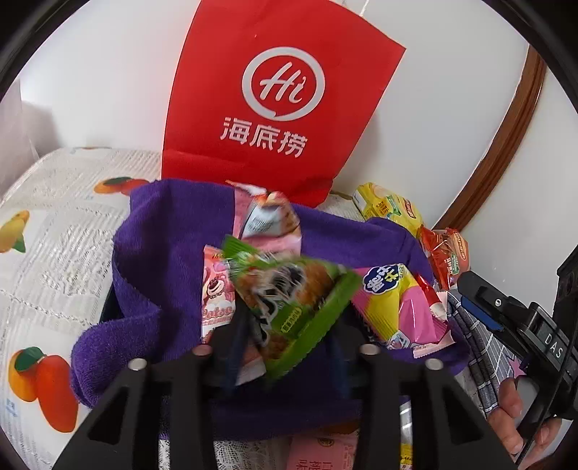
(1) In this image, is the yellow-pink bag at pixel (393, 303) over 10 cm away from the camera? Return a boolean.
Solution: True
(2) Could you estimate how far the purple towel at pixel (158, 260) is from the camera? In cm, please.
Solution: 15.4 cm.
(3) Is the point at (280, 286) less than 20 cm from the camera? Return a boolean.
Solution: True
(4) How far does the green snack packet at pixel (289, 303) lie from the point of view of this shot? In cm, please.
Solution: 9.2 cm.
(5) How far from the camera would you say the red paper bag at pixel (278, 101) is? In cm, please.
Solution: 19.0 cm.
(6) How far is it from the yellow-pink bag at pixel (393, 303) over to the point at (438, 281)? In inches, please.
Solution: 9.3 in.
